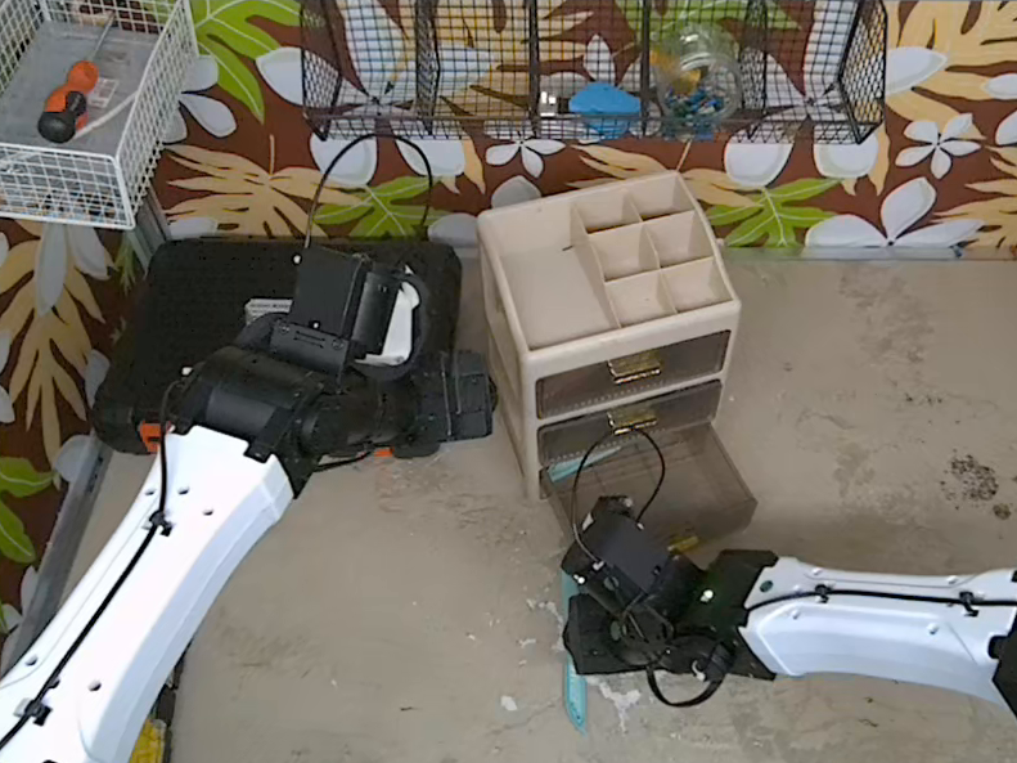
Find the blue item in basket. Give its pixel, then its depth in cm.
(604, 106), 96.9 cm
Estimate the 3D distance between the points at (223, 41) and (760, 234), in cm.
69.9
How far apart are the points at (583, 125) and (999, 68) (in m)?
0.495
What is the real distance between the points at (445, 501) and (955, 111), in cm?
73.8
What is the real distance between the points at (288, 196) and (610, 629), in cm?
72.1
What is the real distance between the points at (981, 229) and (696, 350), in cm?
59.8
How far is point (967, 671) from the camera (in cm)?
50.1
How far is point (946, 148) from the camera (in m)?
1.151
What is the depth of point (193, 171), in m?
1.167
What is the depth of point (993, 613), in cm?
50.3
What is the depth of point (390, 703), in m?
0.879
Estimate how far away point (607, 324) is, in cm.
84.5
